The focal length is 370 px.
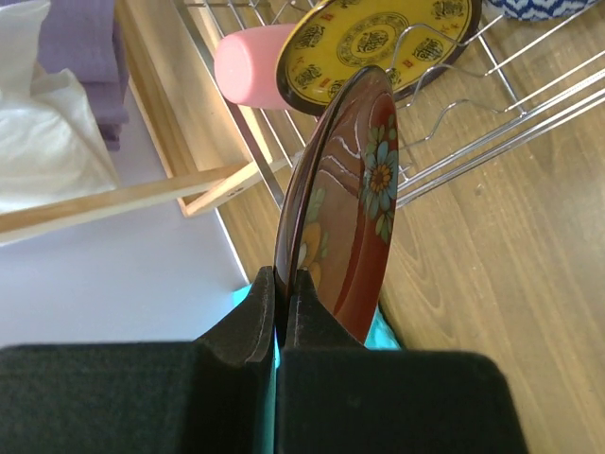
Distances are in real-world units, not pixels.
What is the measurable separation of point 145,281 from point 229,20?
362mm

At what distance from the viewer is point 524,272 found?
0.33m

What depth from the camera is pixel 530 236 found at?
12.47 inches

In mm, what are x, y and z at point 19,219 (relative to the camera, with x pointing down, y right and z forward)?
(-10, -257, 329)

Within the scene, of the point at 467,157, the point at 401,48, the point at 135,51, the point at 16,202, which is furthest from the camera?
the point at 135,51

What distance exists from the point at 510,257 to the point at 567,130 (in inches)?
4.52

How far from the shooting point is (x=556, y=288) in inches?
12.42

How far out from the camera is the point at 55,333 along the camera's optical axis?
0.45 m

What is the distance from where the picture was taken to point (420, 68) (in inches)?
12.20

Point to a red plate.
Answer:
(360, 189)

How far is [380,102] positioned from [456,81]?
0.589 feet

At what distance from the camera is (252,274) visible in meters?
0.61

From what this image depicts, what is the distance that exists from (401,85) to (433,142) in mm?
62

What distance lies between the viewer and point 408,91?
0.33 metres

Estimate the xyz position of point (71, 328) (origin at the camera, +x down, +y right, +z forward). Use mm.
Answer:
(121, -292, 457)

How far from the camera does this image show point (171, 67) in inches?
22.50

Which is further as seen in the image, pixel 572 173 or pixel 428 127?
pixel 428 127

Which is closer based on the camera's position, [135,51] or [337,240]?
[337,240]
